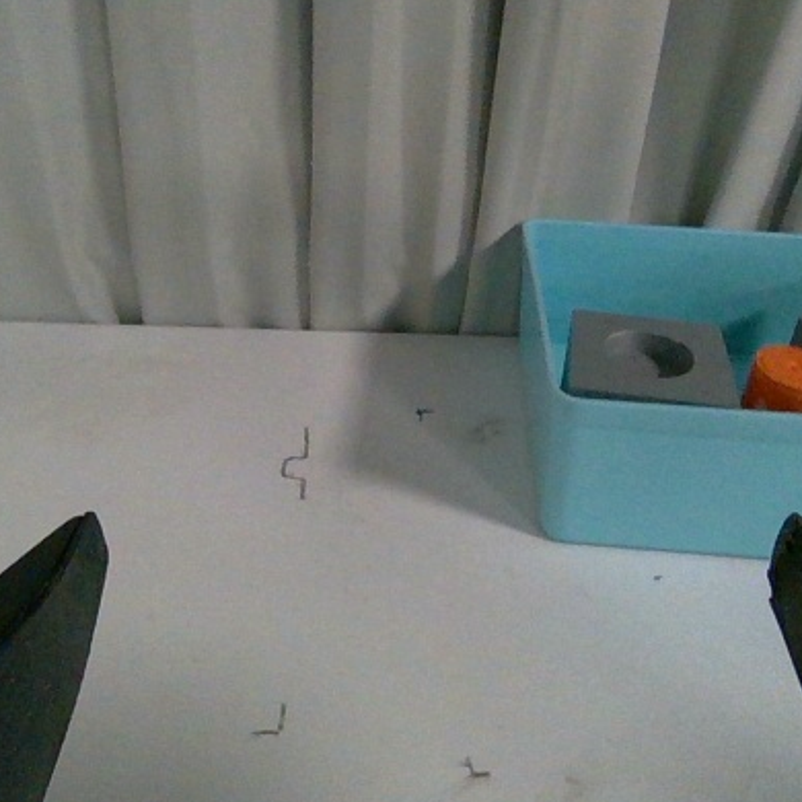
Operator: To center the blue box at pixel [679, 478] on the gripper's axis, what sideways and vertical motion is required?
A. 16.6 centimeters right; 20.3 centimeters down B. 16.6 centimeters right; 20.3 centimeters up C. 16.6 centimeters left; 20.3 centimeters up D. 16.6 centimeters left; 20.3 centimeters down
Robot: A
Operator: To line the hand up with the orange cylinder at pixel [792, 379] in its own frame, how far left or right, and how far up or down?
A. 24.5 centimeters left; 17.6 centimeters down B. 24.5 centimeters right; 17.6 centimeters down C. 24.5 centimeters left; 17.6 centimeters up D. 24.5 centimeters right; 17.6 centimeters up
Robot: B
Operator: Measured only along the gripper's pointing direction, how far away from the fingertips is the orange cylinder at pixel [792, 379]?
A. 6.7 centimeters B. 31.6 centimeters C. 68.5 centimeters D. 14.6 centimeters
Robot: B
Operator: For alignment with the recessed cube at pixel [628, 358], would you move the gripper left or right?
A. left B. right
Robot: B
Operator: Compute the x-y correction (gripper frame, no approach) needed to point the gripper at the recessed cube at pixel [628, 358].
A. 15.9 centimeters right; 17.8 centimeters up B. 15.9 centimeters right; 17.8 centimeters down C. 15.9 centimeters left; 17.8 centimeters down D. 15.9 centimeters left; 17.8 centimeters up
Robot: B
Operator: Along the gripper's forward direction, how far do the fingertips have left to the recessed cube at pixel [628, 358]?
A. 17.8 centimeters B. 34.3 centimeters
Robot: B
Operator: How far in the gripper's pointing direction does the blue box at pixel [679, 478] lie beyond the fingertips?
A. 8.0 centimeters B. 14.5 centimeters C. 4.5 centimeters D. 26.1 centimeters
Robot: D
